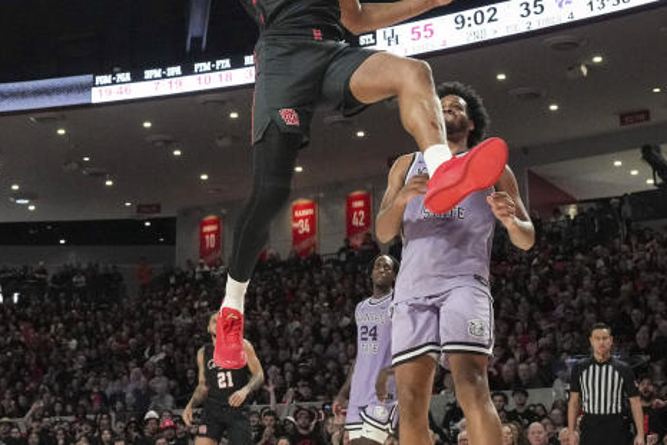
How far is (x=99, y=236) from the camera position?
34.5 m

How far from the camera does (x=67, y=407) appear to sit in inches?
745

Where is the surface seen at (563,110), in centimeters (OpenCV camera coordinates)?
(452, -222, 2152)

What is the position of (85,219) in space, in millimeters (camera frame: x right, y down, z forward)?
(-7310, -76, 31338)

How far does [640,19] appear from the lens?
16.4 meters

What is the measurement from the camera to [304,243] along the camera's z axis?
89.2 ft

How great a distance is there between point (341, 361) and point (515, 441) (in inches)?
263

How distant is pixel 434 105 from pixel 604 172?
21.7 metres

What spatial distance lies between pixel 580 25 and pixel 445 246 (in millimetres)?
11808

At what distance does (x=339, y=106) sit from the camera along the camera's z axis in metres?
3.81

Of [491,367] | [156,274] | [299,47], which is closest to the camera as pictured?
[299,47]

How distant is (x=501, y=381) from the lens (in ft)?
48.1

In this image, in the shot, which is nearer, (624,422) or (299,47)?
(299,47)

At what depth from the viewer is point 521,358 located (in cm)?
1541

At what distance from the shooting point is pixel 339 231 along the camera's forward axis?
26.4m

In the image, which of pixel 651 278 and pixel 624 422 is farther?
pixel 651 278

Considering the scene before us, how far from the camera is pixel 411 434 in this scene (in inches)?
197

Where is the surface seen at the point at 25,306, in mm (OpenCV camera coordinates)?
(-7865, 2159, 27195)

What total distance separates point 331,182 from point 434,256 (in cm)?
2164

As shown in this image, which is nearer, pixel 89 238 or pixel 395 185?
pixel 395 185

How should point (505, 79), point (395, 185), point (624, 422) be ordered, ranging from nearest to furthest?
point (395, 185)
point (624, 422)
point (505, 79)

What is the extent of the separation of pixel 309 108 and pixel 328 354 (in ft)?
43.7

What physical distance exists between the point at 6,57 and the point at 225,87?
6.40m
